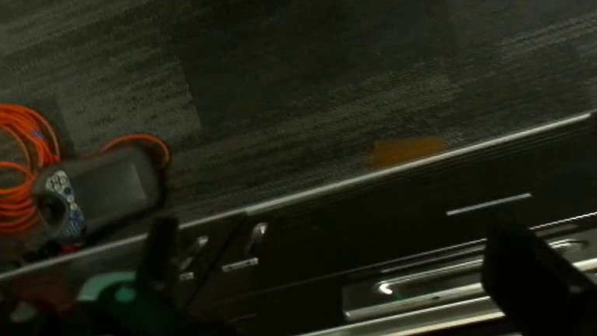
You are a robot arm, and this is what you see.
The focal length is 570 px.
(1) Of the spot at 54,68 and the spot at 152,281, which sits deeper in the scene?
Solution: The spot at 54,68.
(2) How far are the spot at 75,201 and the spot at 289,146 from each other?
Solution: 18 inches.
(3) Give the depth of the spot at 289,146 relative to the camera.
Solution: 47 inches.
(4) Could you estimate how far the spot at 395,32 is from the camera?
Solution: 44 inches.
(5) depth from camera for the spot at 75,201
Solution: 46 inches.
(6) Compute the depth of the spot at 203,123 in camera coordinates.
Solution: 47 inches.
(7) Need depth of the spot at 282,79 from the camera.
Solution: 46 inches.
